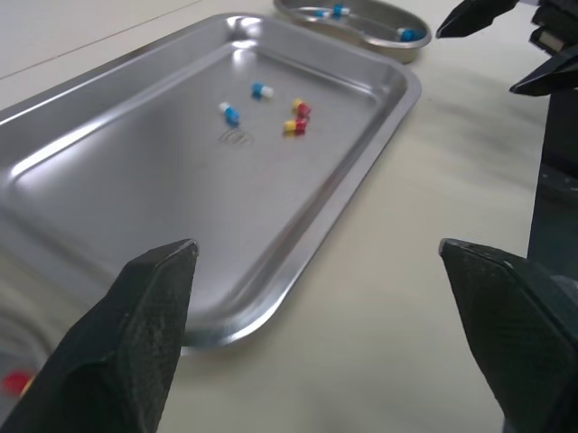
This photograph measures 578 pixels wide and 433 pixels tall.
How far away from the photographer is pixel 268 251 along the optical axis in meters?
0.198

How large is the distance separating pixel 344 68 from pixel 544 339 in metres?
0.314

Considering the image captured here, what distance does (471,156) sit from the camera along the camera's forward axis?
0.931 ft

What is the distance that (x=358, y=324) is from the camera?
7.05 inches

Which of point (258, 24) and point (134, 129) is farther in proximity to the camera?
point (258, 24)

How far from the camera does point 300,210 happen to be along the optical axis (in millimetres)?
221

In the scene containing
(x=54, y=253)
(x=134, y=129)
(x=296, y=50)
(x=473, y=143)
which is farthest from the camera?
(x=296, y=50)

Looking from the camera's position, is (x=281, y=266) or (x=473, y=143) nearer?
(x=281, y=266)

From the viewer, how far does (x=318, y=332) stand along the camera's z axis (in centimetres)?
17.4

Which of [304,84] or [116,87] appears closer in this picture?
[116,87]

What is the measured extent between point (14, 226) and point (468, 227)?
25.8cm

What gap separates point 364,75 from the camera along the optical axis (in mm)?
325

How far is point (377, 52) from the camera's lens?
0.354m

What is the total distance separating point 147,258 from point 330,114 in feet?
0.805

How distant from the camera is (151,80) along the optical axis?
0.935 feet

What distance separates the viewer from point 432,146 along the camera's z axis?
0.285 metres

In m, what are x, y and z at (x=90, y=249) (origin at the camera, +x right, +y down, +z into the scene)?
(-0.104, 0.017, 0.184)

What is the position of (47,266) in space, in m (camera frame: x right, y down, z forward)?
(-0.105, 0.021, 0.152)

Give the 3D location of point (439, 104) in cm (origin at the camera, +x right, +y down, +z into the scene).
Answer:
(13.8, -10.5, 32.8)

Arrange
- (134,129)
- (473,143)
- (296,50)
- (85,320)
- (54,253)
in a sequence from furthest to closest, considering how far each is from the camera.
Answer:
(296,50), (473,143), (134,129), (54,253), (85,320)

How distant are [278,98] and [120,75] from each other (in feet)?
0.403

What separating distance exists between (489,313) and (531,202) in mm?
226

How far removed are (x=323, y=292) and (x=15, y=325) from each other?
0.139 metres
